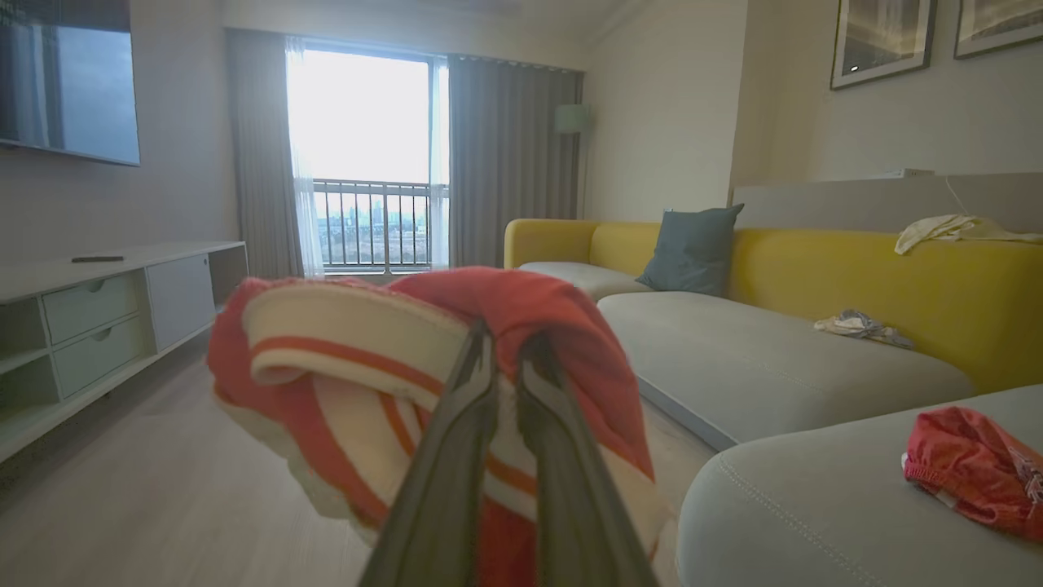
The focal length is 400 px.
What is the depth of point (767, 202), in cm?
188.4
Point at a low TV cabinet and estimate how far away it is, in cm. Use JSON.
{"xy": [105, 309], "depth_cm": 113.4}
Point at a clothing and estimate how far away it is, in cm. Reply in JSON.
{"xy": [530, 309], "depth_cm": 9.6}
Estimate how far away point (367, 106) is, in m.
3.234
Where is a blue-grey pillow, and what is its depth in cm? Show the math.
Pixel: (688, 248)
Edge pixels: (658, 238), (731, 253)
Size in the image = √((731 - 658)² + (253 - 238)²) = 75 px
Physical size ≈ 35.6 cm
Depth = focal length × physical size / size in the image = 400 × 35.6 / 75 = 189.9 cm
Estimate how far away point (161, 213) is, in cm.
199.1
